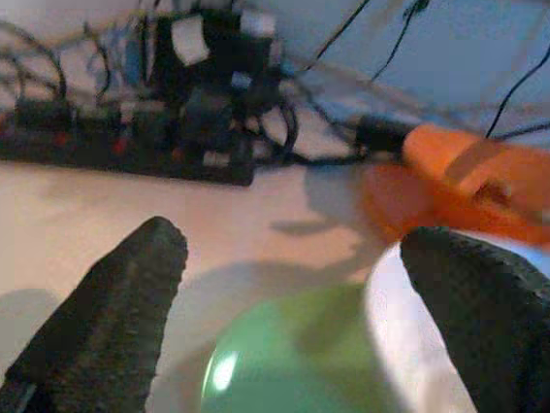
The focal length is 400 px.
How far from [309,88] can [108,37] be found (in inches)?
11.14

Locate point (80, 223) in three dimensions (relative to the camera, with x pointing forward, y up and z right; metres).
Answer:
(0.291, -0.013, -0.147)

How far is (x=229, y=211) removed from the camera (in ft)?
1.110

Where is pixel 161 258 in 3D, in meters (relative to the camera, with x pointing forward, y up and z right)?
(0.086, -0.012, -0.025)

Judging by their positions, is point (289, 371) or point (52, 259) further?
point (52, 259)

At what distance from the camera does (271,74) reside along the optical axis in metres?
0.514

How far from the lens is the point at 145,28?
1.732ft

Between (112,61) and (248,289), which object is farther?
(112,61)

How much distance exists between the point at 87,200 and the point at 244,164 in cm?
14.1

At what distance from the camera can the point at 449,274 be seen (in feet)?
0.279

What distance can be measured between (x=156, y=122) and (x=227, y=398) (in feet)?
0.879

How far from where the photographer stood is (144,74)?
544 mm

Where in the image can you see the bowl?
(409, 358)

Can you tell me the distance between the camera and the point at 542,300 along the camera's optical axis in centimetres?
6.3

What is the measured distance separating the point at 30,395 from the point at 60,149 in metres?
0.339

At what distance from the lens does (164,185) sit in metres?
0.354

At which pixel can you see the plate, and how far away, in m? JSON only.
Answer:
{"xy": [282, 385], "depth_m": 0.186}

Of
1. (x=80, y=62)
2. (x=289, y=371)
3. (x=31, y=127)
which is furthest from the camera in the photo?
(x=80, y=62)

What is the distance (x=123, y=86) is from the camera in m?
0.530
